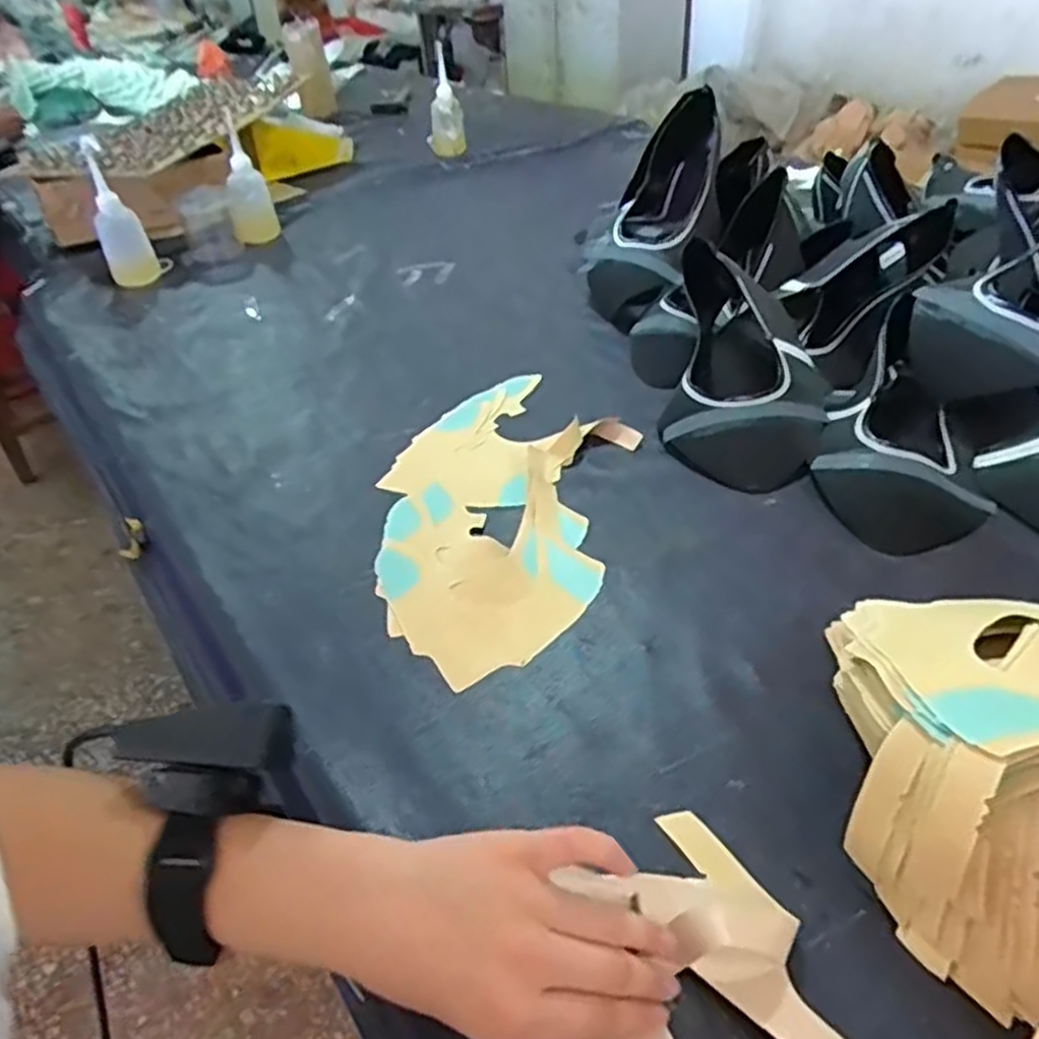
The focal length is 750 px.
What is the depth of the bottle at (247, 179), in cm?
117.9
